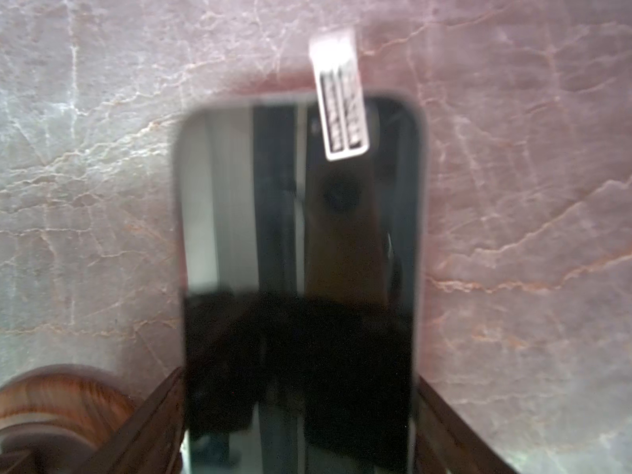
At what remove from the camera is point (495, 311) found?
0.103m

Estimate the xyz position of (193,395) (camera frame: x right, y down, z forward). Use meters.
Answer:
(-0.042, 0.050, 0.087)

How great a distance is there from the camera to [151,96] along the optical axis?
9.2 cm

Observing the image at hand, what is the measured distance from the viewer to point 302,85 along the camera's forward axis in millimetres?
96

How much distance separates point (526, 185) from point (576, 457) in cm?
9.2

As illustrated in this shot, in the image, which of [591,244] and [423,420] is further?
[591,244]

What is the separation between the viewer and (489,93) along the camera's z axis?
99 millimetres

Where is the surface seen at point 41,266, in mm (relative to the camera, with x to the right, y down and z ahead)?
(-105, 11, 91)

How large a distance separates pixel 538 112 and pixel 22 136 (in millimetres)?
189

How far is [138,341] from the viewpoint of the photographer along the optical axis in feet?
0.311

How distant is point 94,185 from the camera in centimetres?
9.2

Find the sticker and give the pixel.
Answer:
(340,103)

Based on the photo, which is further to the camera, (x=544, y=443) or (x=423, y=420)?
(x=544, y=443)

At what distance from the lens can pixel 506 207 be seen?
101 millimetres

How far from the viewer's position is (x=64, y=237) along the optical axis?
3.61 inches

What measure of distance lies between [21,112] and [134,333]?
0.091m

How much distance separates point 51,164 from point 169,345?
0.259ft

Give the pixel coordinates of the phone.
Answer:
(299, 246)
